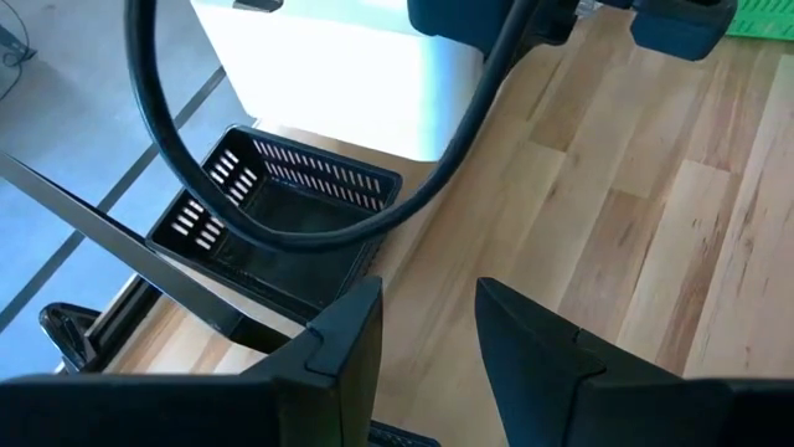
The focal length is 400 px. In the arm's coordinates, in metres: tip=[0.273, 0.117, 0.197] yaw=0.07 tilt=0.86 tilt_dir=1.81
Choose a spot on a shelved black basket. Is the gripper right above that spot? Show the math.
Shelved black basket: at (292, 211)
Going straight down, the gripper lands at: (471, 389)
Offset right in the image: about -0.139 m
Offset up in the image: about 0.142 m
Image right, in the arm's axes = (cos(yaw), sin(yaw)) = (cos(0.07), sin(0.07)) = (0.998, 0.070)
Image up, in the arm's axes = (-sin(yaw), cos(yaw)) = (-0.070, 0.998)
Move = offset right * image right + offset up * image up = -0.139 * (0.998, 0.070) + 0.142 * (-0.070, 0.998) = (-0.149, 0.132) m
Goal = tip + move = (0.273, 0.117) + (-0.149, 0.132) = (0.124, 0.249) m
Distance to move = sqrt((-0.149)^2 + 0.132^2) = 0.199 m
Lined up (within 0.02 m)? 0.199 >= 0.02, so no
